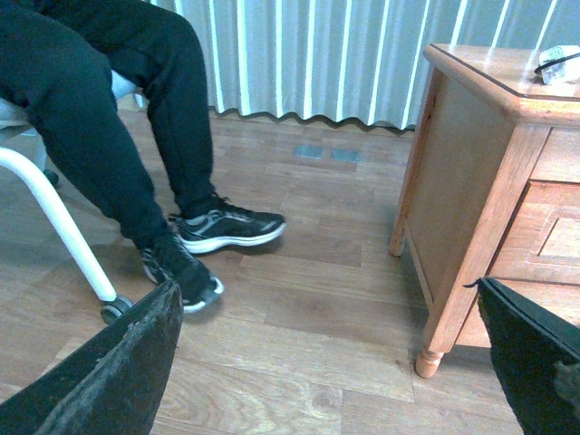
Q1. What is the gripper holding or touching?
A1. The gripper isn't holding or touching anything.

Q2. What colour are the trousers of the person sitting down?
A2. Black

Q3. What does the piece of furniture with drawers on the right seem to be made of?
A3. It seems to be made of wood.

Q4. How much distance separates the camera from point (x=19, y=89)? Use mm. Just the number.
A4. 547

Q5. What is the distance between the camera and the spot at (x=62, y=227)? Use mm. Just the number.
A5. 616

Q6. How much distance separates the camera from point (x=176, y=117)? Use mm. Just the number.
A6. 790

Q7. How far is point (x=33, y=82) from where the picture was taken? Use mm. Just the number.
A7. 545

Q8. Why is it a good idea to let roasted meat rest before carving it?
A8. Resting lets the juices settle back into the meat, so less runs out when it is cut.

